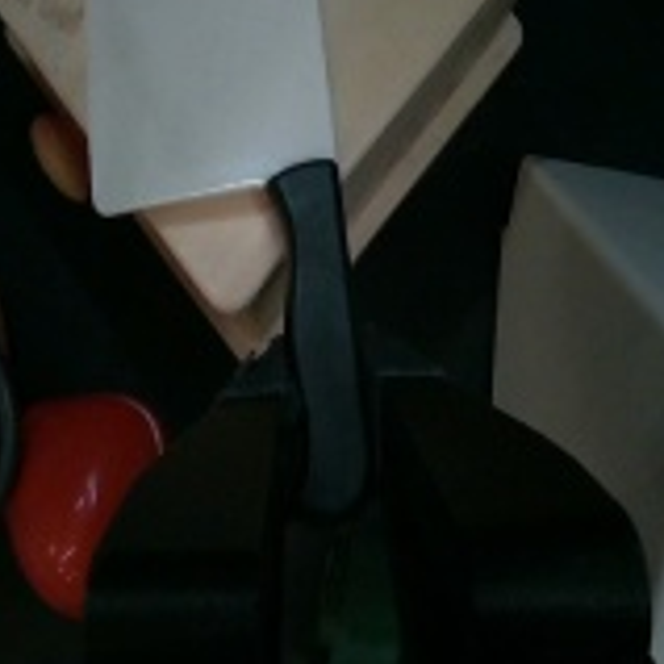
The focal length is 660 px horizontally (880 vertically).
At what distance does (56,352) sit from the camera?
0.241m

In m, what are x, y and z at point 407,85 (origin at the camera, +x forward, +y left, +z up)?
(0.143, -0.016, 0.040)

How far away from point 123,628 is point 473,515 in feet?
0.133

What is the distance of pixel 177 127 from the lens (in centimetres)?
13.1

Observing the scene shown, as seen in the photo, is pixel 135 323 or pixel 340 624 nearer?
pixel 340 624

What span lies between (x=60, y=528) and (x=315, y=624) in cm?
9.1

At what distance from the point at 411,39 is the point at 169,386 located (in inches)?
5.51

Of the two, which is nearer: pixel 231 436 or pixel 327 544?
pixel 231 436

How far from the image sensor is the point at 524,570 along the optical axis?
73mm

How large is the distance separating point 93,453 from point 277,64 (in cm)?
11.0

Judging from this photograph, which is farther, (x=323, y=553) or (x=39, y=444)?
(x=323, y=553)

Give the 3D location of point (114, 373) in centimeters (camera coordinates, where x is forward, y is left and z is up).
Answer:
(24.1, 8.1, -1.2)

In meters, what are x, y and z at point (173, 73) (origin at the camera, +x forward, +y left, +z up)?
(0.133, 0.033, 0.040)

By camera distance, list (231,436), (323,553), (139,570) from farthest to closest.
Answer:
(323,553) > (231,436) > (139,570)

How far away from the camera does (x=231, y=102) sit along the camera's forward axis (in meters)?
0.132

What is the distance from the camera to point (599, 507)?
0.079 m

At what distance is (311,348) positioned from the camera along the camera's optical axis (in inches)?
4.74

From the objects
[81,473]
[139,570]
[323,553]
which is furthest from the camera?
[323,553]

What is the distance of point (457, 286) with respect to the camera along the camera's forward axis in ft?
0.831

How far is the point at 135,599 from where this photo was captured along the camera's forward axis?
0.231ft

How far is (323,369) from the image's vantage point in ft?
0.393

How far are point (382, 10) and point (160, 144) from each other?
0.178 ft
